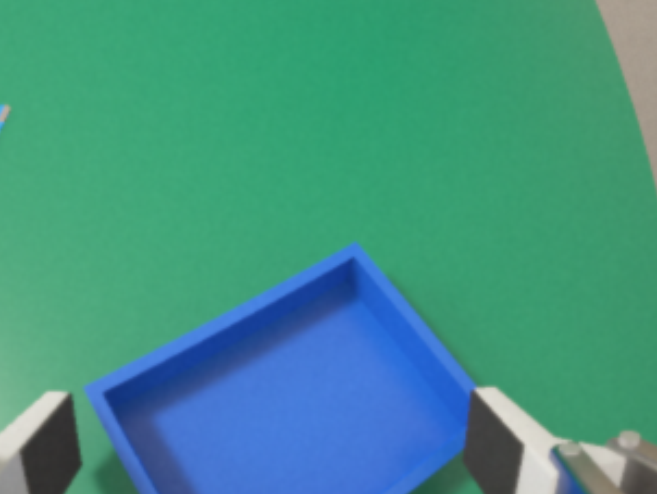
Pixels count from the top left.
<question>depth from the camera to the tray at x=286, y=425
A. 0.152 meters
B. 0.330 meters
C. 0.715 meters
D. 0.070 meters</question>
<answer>A</answer>
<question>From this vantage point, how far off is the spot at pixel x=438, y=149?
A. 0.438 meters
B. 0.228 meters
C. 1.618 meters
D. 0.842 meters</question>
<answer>B</answer>
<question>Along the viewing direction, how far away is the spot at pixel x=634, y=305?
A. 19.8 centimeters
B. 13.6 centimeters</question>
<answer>A</answer>
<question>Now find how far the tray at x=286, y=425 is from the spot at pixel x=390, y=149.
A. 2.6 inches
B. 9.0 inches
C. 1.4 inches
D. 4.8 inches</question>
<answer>D</answer>
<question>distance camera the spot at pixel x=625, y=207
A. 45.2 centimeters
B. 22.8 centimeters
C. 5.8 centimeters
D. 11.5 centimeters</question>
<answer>B</answer>
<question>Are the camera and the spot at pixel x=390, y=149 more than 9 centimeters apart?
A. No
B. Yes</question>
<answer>B</answer>
